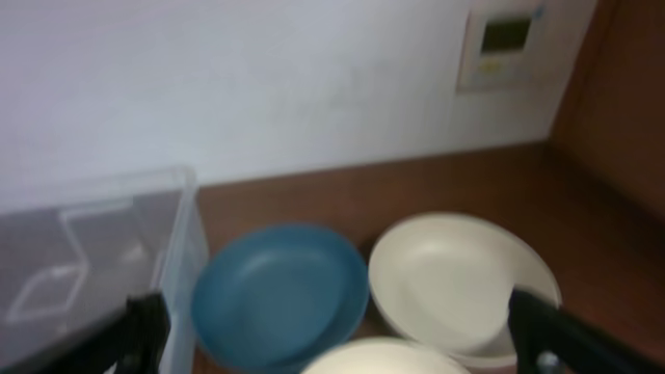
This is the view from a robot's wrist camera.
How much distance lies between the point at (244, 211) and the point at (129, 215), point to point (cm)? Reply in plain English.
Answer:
Going straight from the point at (244, 211) to the point at (129, 215) covers 17.0 centimetres.
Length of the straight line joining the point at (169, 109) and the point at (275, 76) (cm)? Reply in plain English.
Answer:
The distance of the point at (169, 109) from the point at (275, 76) is about 18.1 centimetres.
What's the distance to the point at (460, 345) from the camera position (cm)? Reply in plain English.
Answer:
As far as I can tell, the point at (460, 345) is 36.3 centimetres from the camera.
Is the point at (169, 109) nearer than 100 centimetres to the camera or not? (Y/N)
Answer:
Y
